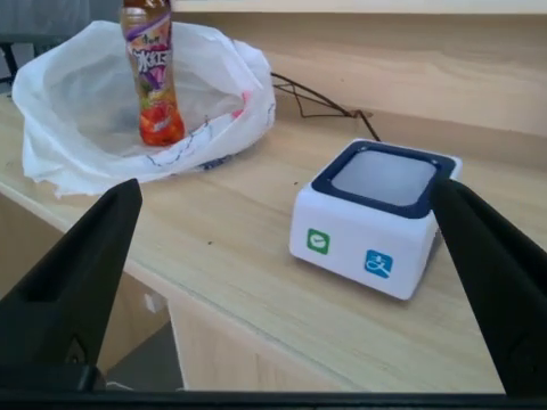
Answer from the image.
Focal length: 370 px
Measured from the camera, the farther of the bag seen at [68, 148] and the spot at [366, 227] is the bag seen at [68, 148].
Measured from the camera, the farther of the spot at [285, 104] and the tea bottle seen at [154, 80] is the spot at [285, 104].
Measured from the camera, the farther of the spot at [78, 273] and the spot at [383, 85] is the spot at [383, 85].
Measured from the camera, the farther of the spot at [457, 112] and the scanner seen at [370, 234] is the spot at [457, 112].
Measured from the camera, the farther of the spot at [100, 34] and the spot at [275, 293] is the spot at [100, 34].
